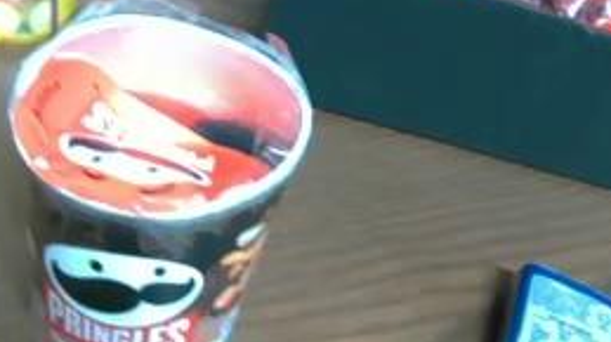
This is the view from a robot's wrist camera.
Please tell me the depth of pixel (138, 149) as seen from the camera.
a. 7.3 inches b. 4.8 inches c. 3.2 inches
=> a
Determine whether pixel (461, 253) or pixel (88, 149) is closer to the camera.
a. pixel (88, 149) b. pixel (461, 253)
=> a
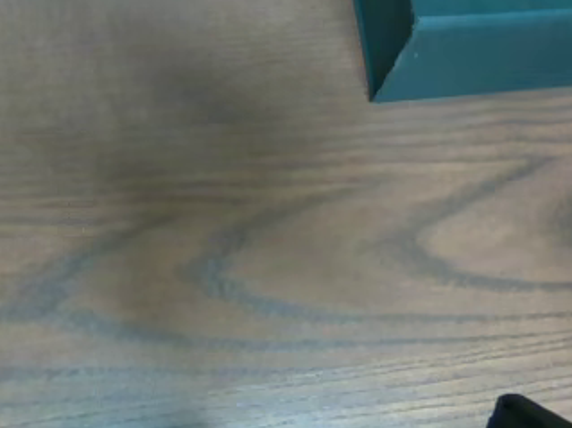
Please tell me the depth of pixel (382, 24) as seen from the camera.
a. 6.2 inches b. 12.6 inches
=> b
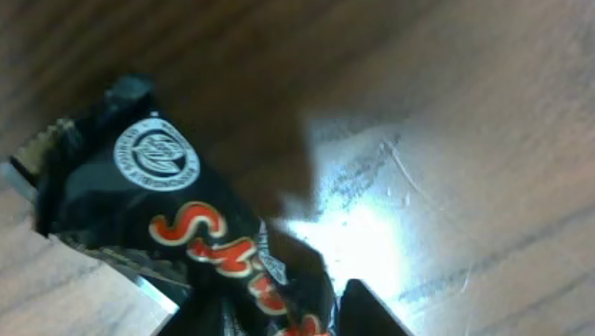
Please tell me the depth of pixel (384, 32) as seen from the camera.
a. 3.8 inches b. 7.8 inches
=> a
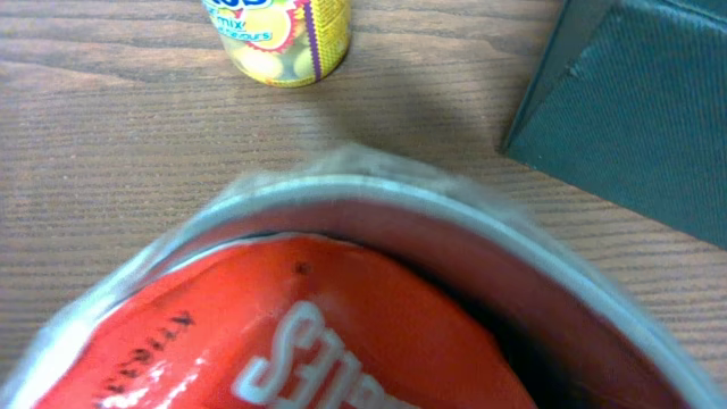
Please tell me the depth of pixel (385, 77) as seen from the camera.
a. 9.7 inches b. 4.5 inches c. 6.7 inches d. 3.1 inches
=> c
